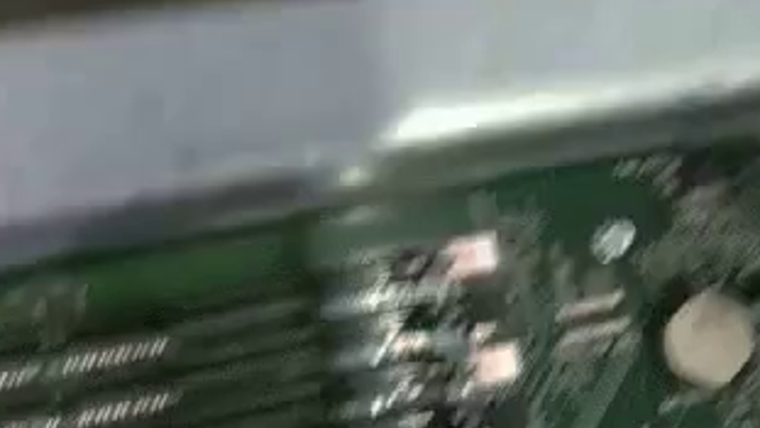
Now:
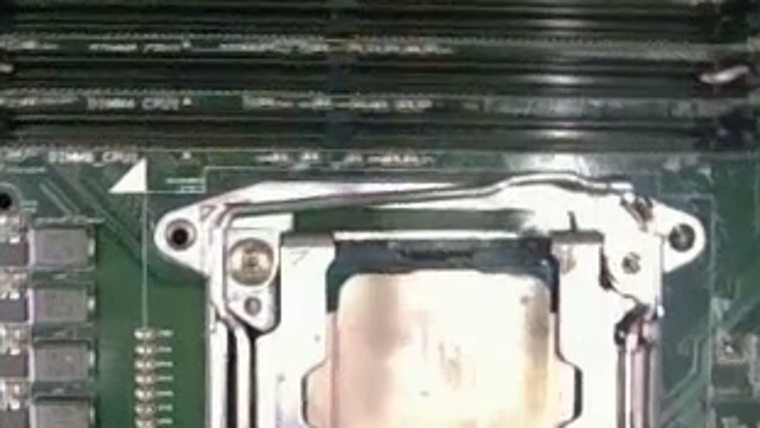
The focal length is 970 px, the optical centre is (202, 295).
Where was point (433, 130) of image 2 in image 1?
out of view
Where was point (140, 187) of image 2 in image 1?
out of view
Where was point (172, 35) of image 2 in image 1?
out of view
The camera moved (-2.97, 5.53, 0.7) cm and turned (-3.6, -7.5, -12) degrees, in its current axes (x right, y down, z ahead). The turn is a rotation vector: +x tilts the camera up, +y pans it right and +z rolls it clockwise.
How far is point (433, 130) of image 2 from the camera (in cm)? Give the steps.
In image 1: out of view, so can't triangulate
Depth ≈ 18.0 cm
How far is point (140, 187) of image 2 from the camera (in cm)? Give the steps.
In image 1: out of view, so can't triangulate
Depth ≈ 18.0 cm
